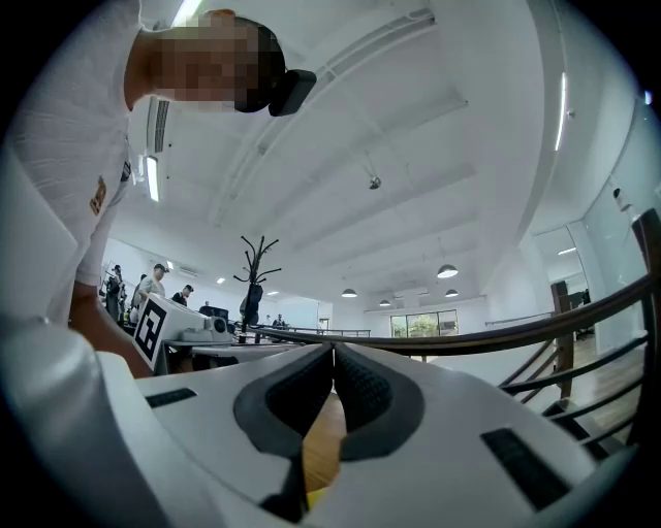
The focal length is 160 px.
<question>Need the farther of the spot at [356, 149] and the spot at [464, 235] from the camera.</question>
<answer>the spot at [464, 235]</answer>
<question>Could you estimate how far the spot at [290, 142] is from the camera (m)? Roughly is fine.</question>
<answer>2.5 meters</answer>
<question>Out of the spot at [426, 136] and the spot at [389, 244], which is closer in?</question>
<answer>the spot at [426, 136]</answer>
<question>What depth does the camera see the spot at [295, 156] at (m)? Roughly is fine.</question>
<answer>2.8 meters</answer>
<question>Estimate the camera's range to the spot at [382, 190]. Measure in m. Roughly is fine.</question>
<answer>3.5 meters</answer>
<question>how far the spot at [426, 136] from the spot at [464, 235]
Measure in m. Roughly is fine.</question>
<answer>3.8 meters</answer>
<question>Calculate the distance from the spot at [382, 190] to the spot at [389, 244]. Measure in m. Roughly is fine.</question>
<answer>2.3 meters</answer>
